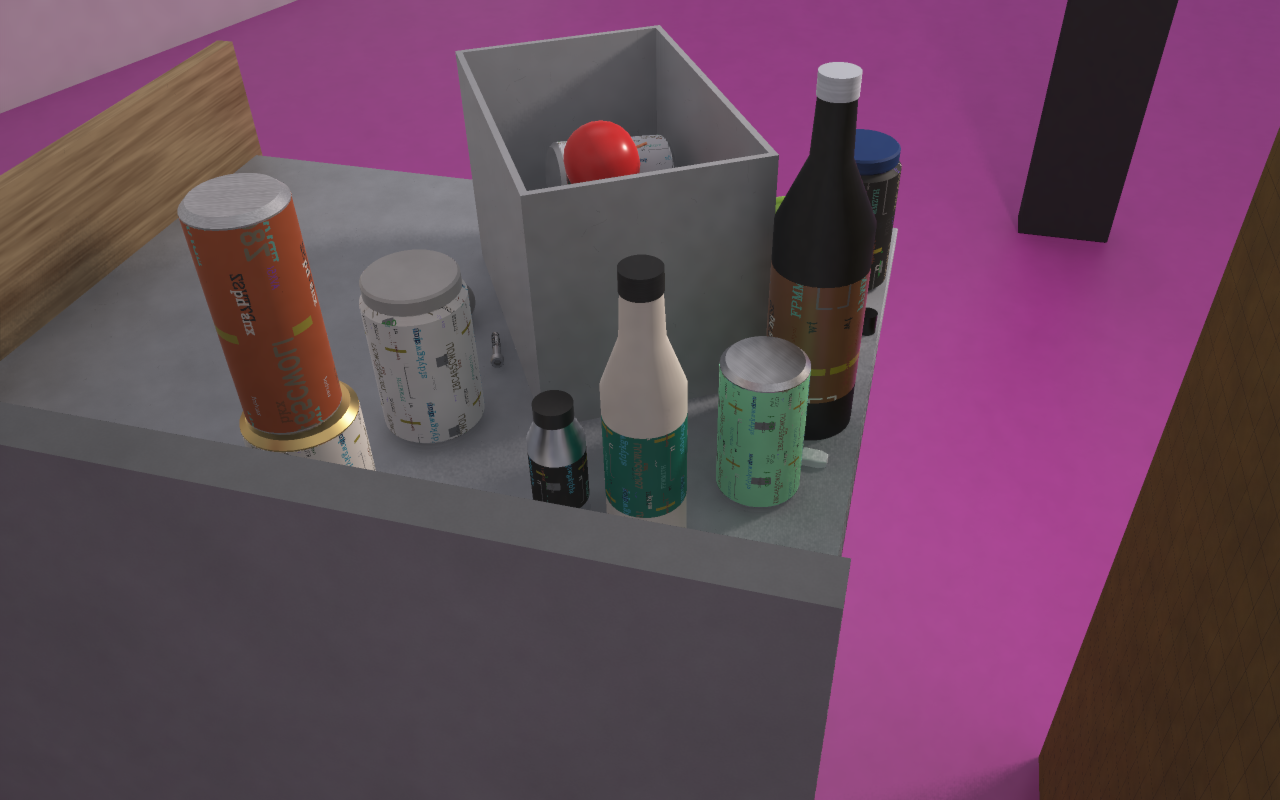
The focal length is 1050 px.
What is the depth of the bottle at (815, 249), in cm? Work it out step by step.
Real size ≈ 7.3 cm
Edge pixels: (772, 244), (871, 257)
Apparent size = √((871 − 772)² + (257 − 244)²) = 100 px
Depth = focal length × real size / apparent size = 1050 × 7.3 / 100 = 76.7 cm
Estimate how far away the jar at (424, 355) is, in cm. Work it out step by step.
Real size ≈ 15.7 cm
Edge pixels: (404, 251), (442, 441)
Apparent size = √((442 − 404)² + (441 − 251)²) = 194 px
Depth = focal length × real size / apparent size = 1050 × 15.7 / 194 = 85.0 cm
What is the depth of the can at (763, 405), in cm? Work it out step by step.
Real size ≈ 13.2 cm
Edge pixels: (760, 507), (766, 336)
Apparent size = √((766 − 760)² + (507 − 336)²) = 171 px
Depth = focal length × real size / apparent size = 1050 × 13.2 / 171 = 81.1 cm
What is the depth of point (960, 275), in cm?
273.1
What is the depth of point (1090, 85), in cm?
260.0
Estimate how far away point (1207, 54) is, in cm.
386.1
